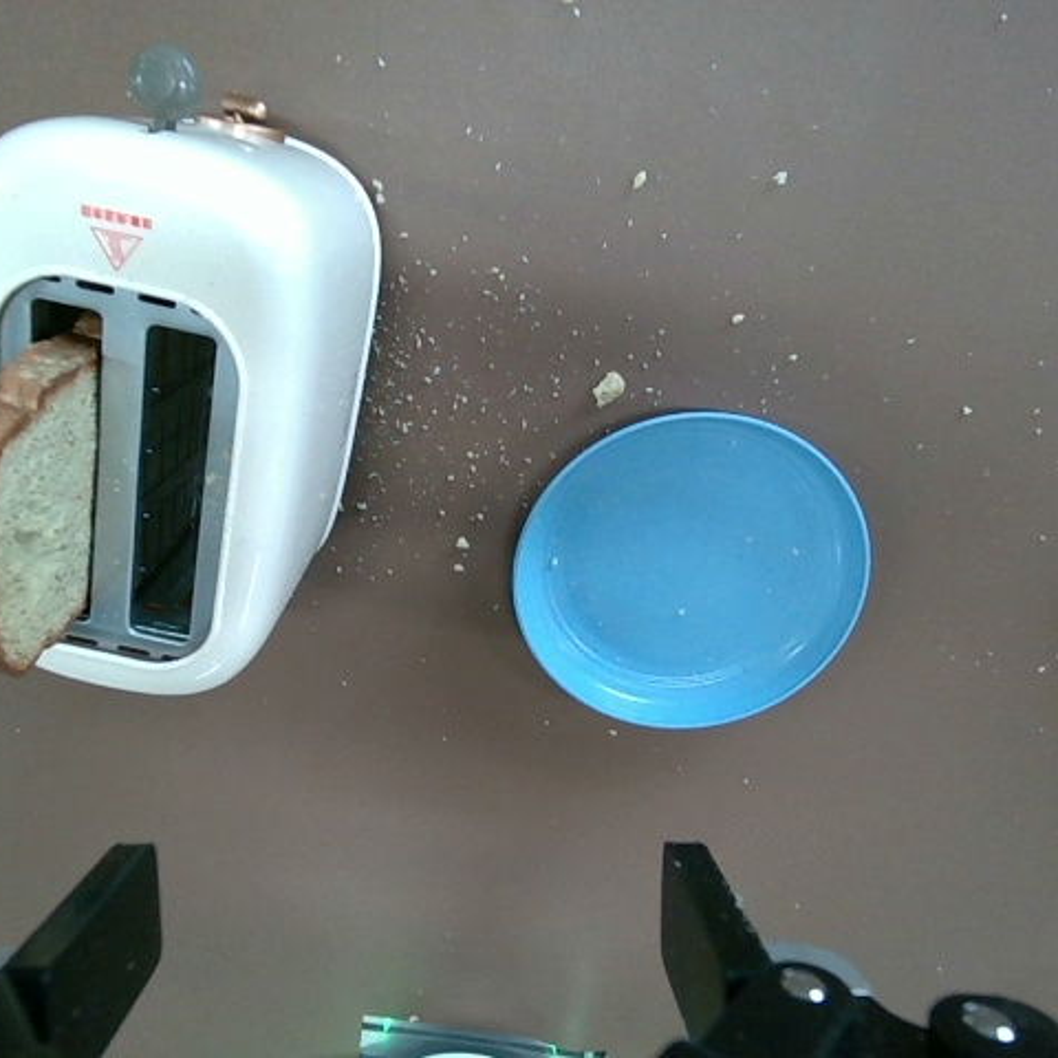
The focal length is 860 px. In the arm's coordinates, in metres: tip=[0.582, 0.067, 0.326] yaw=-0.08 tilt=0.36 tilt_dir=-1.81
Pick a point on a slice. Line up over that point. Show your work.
Slice: at (12, 497)
Spot straight below the gripper: (483, 391)
Gap right in the picture ≈ -0.141 m
Gap up in the picture ≈ 0.026 m, after correcting for the viewing angle (in raw pixels, the point is below the landing spot)
Picture right, in the arm's axes = (cos(yaw), sin(yaw)) = (cos(-0.08), sin(-0.08)) = (0.997, -0.080)
Picture up, in the arm's axes = (-sin(yaw), cos(yaw)) = (0.080, 0.997)
Move = gap right * picture right + gap up * picture up = -0.141 * (0.997, -0.080) + 0.026 * (0.080, 0.997) = (-0.138, 0.037) m
New position = tip + move = (0.582, 0.067) + (-0.138, 0.037) = (0.444, 0.104) m
Distance to move = sqrt((-0.138)^2 + 0.037^2) = 0.143 m
Lined up already (within 0.02 m)? 0.143 >= 0.02, so no
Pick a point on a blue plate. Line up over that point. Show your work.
Blue plate: at (693, 563)
Spot straight below the gripper: (483, 391)
Gap right in the picture ≈ 0.121 m
Gap up in the picture ≈ -0.100 m
Picture right, in the arm's axes = (cos(yaw), sin(yaw)) = (cos(-0.08), sin(-0.08)) = (0.997, -0.080)
Picture up, in the arm's axes = (-sin(yaw), cos(yaw)) = (0.080, 0.997)
Move = gap right * picture right + gap up * picture up = 0.121 * (0.997, -0.080) + (-0.100) * (0.080, 0.997) = (0.113, -0.109) m
New position = tip + move = (0.582, 0.067) + (0.113, -0.109) = (0.695, -0.042) m
Distance to move = sqrt(0.113^2 + (-0.109)^2) = 0.157 m
Lined up already (within 0.02 m)? 0.157 >= 0.02, so no
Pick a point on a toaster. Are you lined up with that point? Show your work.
Toaster: at (219, 243)
Spot straight below the gripper: (483, 391)
Gap right in the picture ≈ -0.081 m
Gap up in the picture ≈ 0.096 m
Picture right, in the arm's axes = (cos(yaw), sin(yaw)) = (cos(-0.08), sin(-0.08)) = (0.997, -0.080)
Picture up, in the arm's axes = (-sin(yaw), cos(yaw)) = (0.080, 0.997)
Move = gap right * picture right + gap up * picture up = -0.081 * (0.997, -0.080) + 0.096 * (0.080, 0.997) = (-0.073, 0.102) m
New position = tip + move = (0.582, 0.067) + (-0.073, 0.102) = (0.509, 0.169) m
Distance to move = sqrt((-0.073)^2 + 0.102^2) = 0.125 m
Lined up (within 0.02 m)? 0.125 >= 0.02, so no
